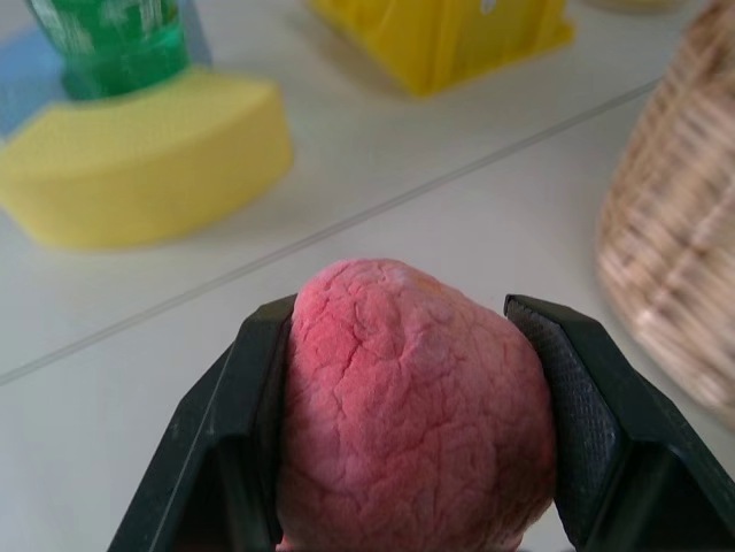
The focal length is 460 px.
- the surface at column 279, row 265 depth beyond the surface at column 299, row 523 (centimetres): 15
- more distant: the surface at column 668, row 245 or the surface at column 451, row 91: surface at column 451, row 91
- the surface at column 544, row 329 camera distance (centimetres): 8
